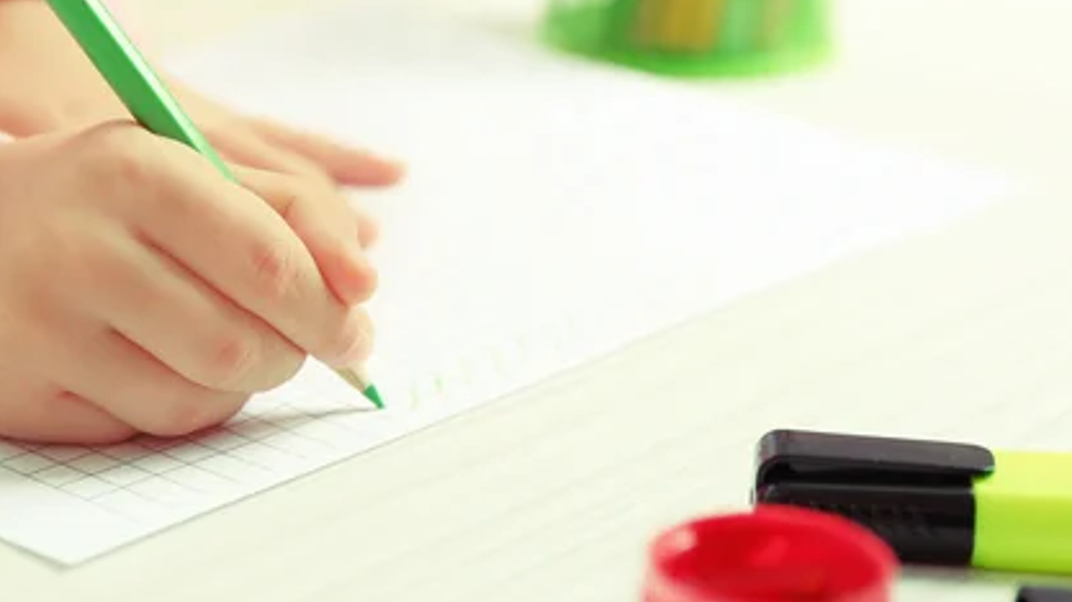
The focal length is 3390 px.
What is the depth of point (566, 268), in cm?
80.3
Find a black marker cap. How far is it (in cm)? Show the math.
Location: (880, 487)
Opposite edges: (757, 456), (975, 510)
Apparent size = √((975 - 757)² + (510 - 456)²) = 225 px
Real size ≈ 4.2 cm
Distance = focal length × real size / apparent size = 3390 × 4.2 / 225 = 63.3 cm
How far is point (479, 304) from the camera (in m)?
0.779
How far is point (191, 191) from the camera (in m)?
0.682
